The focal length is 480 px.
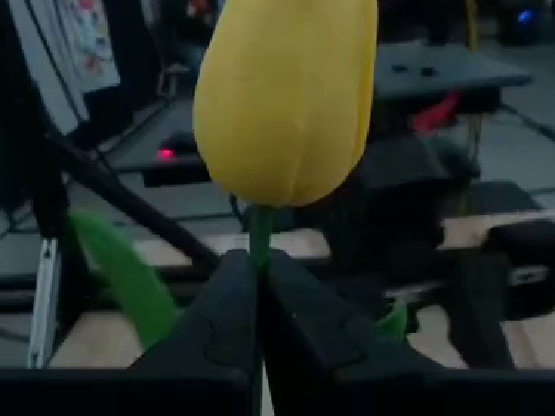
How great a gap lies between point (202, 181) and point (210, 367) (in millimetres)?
884

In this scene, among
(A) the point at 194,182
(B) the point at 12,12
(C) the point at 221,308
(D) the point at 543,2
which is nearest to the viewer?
(C) the point at 221,308

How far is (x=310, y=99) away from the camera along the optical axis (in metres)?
0.087

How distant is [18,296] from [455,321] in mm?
577

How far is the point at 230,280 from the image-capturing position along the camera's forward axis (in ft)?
0.283

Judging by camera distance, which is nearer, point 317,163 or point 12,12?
point 317,163

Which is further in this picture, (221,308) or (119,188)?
(119,188)

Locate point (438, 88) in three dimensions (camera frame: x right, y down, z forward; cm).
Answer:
(27.0, -20.5, 85.1)

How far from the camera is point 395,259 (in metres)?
0.287

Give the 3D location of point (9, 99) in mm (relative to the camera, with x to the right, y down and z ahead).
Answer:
(-284, -114, 472)

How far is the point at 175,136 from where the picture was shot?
1.002 meters

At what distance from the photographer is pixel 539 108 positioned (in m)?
3.765

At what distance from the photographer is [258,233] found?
103mm

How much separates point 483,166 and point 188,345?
3166mm

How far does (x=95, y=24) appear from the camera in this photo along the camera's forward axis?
3785mm

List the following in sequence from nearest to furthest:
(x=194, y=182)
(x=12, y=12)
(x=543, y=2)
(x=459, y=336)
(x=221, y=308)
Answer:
(x=221, y=308) → (x=459, y=336) → (x=12, y=12) → (x=194, y=182) → (x=543, y=2)

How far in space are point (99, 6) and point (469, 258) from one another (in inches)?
167.19

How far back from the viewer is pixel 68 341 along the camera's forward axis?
544 millimetres

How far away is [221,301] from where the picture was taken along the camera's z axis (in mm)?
77

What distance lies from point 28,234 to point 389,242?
3128 millimetres

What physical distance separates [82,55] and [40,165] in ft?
12.066

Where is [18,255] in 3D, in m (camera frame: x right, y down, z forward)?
(-1.528, 0.283, 2.671)
